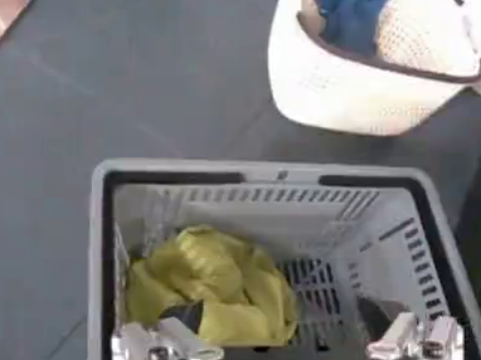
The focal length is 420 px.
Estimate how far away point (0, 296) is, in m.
0.558
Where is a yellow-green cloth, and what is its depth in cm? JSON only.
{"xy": [217, 297], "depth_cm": 54.6}
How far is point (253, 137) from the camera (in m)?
0.823
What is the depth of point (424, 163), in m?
0.951
